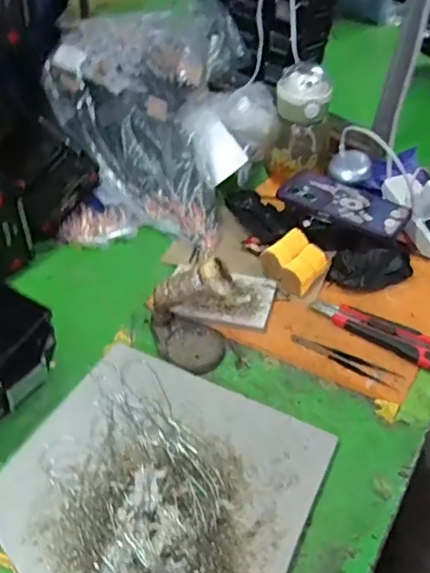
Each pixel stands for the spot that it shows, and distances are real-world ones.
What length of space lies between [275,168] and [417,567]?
730 mm

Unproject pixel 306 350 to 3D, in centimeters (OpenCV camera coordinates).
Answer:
(10.2, 7.1, 57.5)

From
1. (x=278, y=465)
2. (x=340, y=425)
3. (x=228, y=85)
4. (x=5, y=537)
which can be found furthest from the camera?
(x=228, y=85)

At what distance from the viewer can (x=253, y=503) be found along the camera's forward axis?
440mm

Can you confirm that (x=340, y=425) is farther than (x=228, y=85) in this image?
No

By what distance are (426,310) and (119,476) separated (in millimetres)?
406

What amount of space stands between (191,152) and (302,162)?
0.521 feet

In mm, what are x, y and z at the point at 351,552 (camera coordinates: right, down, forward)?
(115, 223, 418)

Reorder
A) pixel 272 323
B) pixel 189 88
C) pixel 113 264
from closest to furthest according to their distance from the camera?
1. pixel 272 323
2. pixel 113 264
3. pixel 189 88

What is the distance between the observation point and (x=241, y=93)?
2.666 ft

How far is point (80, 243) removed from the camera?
27.77 inches

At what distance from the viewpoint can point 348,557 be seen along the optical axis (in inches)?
16.35

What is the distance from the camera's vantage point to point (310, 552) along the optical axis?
0.418 meters

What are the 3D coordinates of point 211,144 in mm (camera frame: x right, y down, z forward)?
(-3, -199, 776)

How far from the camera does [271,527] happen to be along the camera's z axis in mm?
426

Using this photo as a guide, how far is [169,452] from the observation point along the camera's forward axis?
47.9cm

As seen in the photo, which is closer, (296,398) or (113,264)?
(296,398)

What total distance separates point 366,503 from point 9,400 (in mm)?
340

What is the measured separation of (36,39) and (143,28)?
6.03 inches

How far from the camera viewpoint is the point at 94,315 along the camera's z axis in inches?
24.60

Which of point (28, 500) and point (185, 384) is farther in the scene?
point (185, 384)

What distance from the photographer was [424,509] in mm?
913

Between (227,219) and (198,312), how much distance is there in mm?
196
